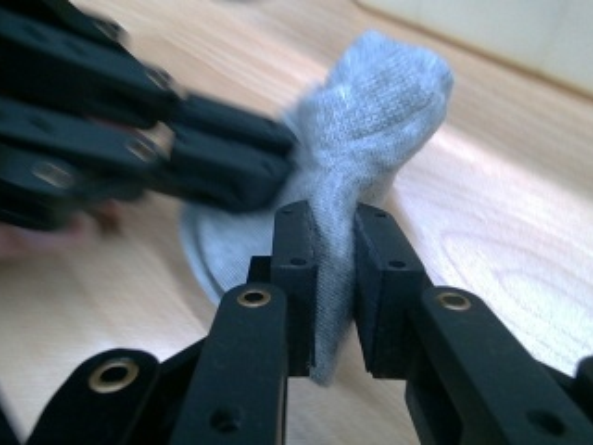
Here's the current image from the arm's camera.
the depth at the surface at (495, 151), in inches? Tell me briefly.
From the viewpoint of this photo, the surface at (495, 151) is 5.9 in away.
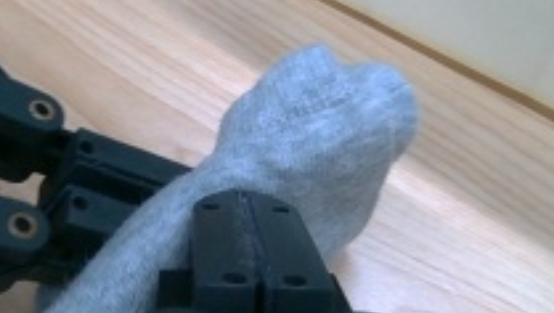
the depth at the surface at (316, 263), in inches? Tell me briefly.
From the viewpoint of this photo, the surface at (316, 263) is 3.0 in away.
